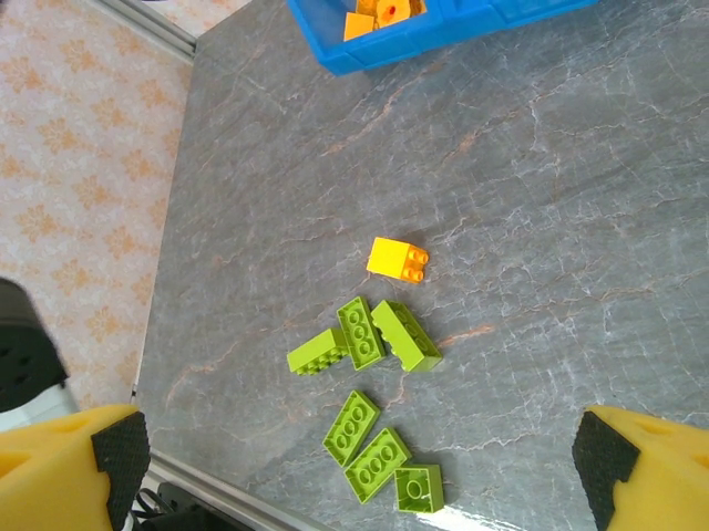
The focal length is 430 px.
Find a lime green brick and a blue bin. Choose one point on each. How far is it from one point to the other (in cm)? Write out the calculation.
Lime green brick: at (417, 353), depth ≈ 34.7 cm
Blue bin: at (449, 21), depth ≈ 36.7 cm
Gap in the image plane ≈ 28.1 cm
Depth gap = 36.7 - 34.7 = 2.0 cm
Total distance = √(gap in the image plane² + depth gap²) = √(28.1² + 2.0²) = 28.2 cm
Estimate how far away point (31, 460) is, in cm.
6.7
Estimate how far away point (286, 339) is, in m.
0.49
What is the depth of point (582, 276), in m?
0.31
